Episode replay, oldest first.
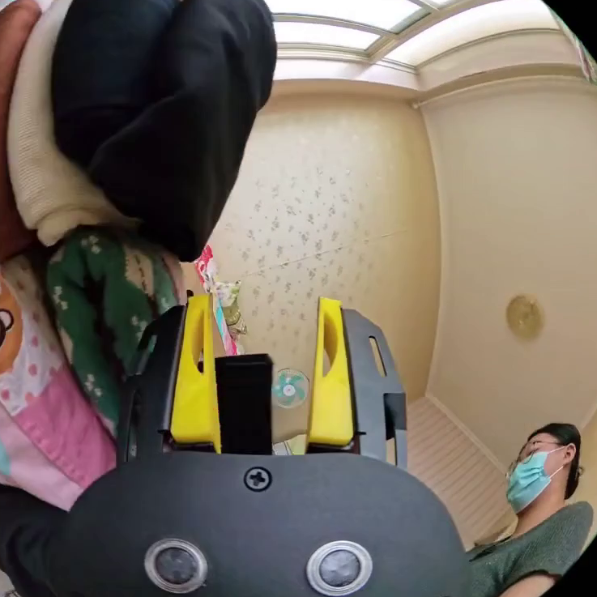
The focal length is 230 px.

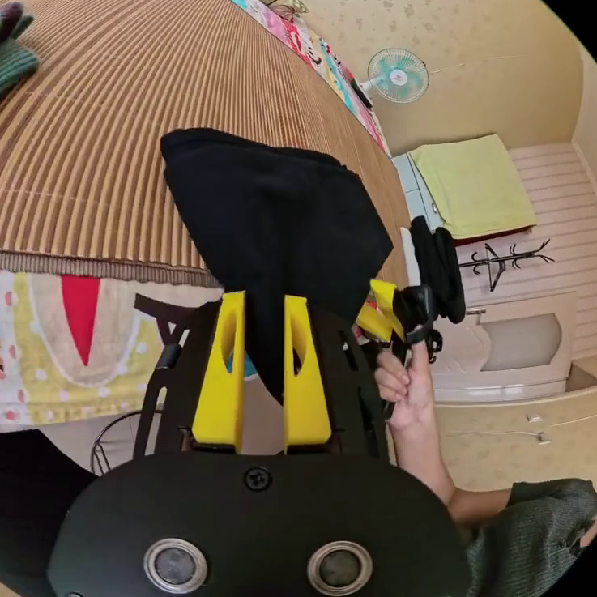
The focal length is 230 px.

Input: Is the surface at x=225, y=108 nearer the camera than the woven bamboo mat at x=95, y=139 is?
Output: nope
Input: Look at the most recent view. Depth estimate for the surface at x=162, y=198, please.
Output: 15 cm
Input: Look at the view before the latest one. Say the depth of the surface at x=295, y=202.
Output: 169 cm
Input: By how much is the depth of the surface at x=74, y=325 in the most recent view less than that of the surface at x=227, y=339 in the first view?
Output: 129 cm
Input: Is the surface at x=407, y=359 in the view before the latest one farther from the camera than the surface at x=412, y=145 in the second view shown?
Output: yep
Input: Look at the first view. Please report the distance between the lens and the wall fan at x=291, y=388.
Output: 188 cm
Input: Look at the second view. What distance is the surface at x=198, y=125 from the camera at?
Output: 19 cm
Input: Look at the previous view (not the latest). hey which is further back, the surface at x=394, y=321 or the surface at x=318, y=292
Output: the surface at x=394, y=321
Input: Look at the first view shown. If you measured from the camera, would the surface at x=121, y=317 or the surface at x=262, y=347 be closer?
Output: the surface at x=121, y=317
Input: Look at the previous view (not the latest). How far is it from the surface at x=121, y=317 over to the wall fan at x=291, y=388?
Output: 190 cm
